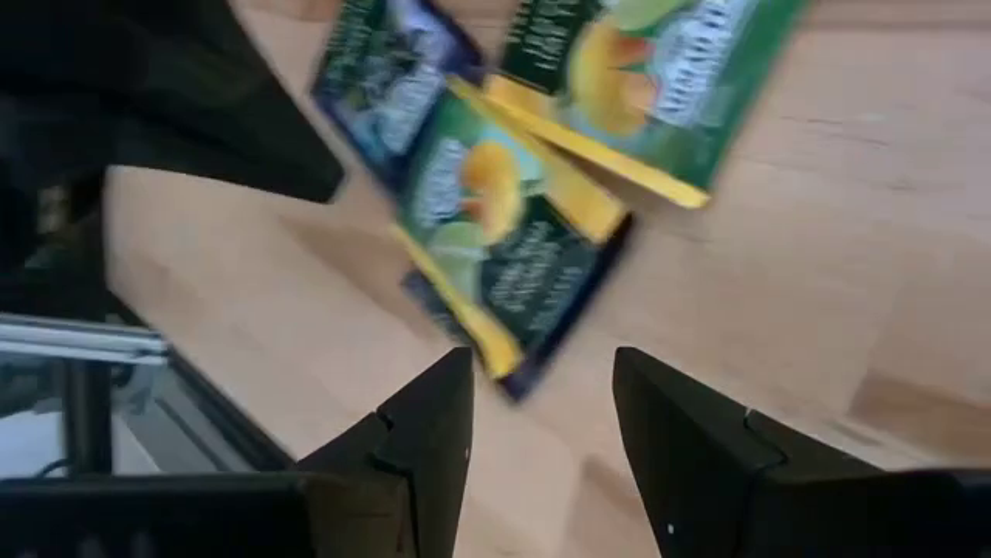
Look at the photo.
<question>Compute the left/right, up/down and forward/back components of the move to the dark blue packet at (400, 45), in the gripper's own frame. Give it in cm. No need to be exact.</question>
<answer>5 to the left, 7 up, 10 forward</answer>
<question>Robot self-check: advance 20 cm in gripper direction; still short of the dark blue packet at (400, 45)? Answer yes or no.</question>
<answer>no</answer>
